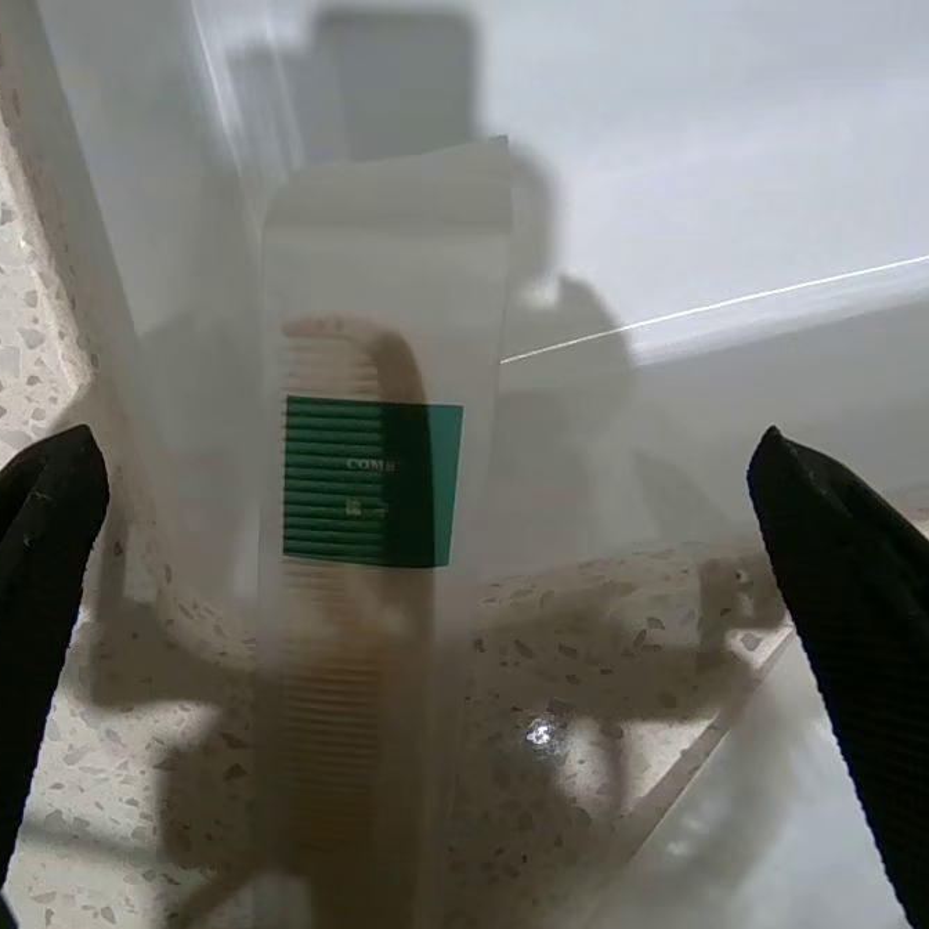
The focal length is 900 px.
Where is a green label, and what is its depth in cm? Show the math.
Position in the image: (371, 451)
Opposite edges: (285, 478), (455, 488)
Span in pixels = √((455 - 285)² + (488 - 478)²) = 170 px
Physical span ≈ 2.8 cm
Distance = focal length · physical span / span in pixels = 900 · 2.8 / 170 = 14.8 cm
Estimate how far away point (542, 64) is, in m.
0.25
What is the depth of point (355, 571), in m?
0.15
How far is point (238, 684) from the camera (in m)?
0.17
